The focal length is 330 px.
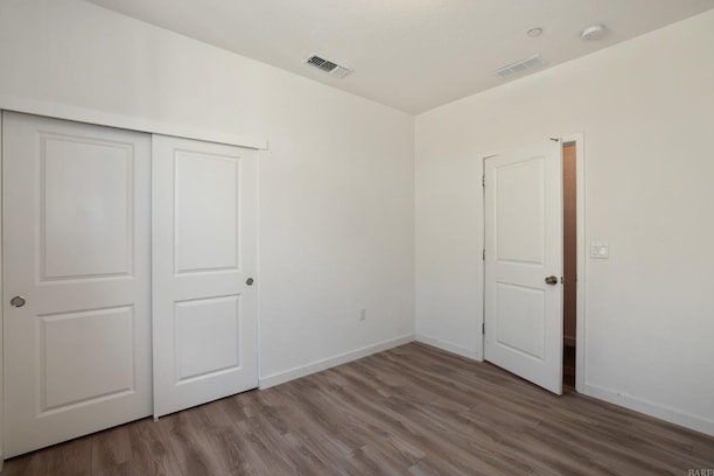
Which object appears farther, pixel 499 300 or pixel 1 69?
pixel 499 300

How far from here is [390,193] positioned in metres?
4.00

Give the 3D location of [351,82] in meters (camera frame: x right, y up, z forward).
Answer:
(-0.05, 1.56, 3.34)

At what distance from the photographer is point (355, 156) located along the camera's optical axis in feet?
12.0

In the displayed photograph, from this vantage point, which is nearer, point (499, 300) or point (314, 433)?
point (314, 433)

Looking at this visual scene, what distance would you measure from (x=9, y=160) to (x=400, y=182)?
11.1ft

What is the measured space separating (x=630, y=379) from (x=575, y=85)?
2.44 m

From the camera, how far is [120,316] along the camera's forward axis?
235cm

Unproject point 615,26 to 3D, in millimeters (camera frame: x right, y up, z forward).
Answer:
(1869, 1532, 2427)

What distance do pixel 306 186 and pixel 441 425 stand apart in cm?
233

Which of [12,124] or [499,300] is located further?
[499,300]

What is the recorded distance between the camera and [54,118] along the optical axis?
2.11m

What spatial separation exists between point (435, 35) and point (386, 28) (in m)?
0.39

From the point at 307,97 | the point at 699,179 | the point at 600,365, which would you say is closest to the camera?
the point at 699,179

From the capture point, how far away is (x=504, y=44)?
267 cm

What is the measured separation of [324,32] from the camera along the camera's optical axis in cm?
252

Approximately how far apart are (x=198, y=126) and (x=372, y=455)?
2673 millimetres

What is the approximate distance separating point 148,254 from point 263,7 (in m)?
1.93

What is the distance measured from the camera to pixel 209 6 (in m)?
2.23

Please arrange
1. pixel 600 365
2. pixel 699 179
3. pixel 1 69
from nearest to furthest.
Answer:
pixel 1 69, pixel 699 179, pixel 600 365

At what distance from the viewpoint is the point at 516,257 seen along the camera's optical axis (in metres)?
3.24

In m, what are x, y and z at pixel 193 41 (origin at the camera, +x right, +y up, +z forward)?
(-1.28, 1.54, 2.61)

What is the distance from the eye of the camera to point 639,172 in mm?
2554
